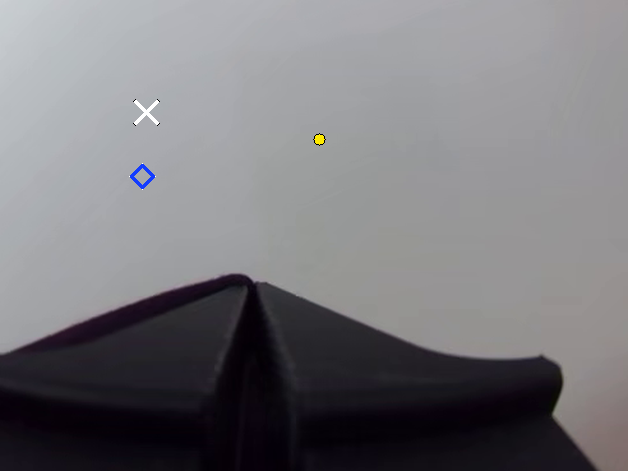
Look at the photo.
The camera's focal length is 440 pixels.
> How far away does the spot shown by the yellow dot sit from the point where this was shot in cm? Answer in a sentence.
In camera coordinates, the spot shown by the yellow dot has a depth of 41.0 cm.
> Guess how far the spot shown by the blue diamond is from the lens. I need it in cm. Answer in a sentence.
From the viewpoint of this photo, the spot shown by the blue diamond is 40.7 cm away.
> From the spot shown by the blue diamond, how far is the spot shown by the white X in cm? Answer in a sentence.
The spot shown by the blue diamond and the spot shown by the white X are 6.4 cm apart.
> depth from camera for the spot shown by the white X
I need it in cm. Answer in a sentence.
Seen from the camera, the spot shown by the white X lies at a depth of 40.0 cm.
